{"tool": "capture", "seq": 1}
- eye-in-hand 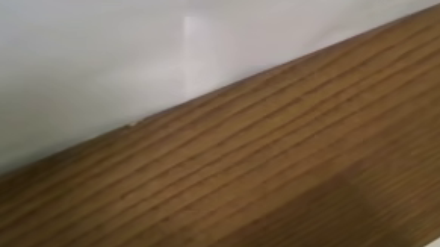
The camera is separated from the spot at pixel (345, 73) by 0.294 m.
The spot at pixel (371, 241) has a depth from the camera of 0.230 m.
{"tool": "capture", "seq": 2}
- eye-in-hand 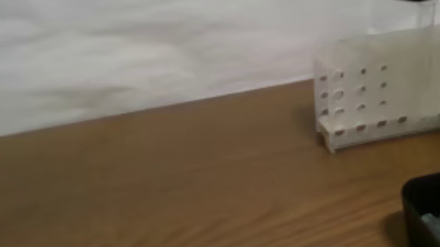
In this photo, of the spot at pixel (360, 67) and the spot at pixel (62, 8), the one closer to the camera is the spot at pixel (360, 67).
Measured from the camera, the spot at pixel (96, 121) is 0.633 m away.
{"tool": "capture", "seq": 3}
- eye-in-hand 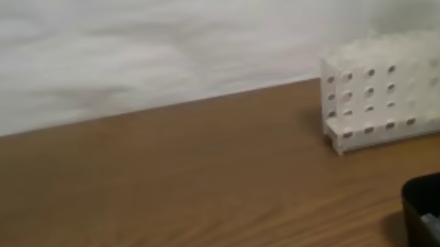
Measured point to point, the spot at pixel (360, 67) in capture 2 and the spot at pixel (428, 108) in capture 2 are 0.090 m apart.
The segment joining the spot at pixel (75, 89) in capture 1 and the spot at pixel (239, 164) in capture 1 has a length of 0.088 m.
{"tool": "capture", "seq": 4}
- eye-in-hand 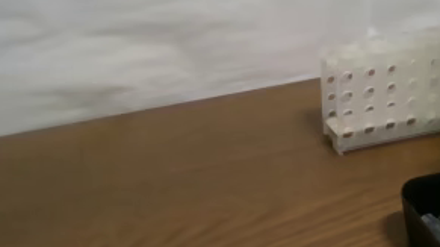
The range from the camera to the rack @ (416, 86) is 0.467 m.
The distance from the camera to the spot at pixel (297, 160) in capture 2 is 0.480 m.
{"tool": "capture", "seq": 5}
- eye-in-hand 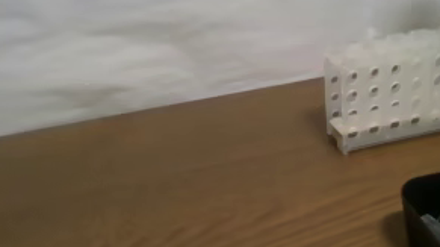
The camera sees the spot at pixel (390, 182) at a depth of 0.424 m.
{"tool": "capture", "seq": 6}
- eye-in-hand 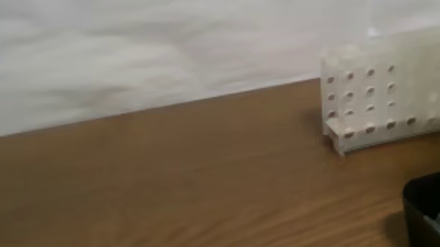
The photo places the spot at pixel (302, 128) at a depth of 0.538 m.
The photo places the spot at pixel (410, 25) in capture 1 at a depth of 0.320 m.
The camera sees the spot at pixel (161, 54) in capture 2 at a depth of 0.616 m.
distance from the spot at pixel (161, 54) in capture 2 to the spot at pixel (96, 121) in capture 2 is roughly 0.120 m
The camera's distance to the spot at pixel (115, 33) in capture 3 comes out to 0.599 m.
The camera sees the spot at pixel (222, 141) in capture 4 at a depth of 0.539 m.
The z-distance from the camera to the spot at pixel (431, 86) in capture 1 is 0.288 m.
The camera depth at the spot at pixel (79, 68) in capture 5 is 0.610 m.
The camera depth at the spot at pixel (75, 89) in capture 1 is 0.235 m.
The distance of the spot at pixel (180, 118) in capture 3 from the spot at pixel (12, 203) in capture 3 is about 0.209 m.
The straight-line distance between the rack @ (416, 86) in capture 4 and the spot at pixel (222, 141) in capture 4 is 0.209 m.
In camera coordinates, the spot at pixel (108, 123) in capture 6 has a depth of 0.622 m.
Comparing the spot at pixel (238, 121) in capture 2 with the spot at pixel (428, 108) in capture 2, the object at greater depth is the spot at pixel (238, 121) in capture 2.
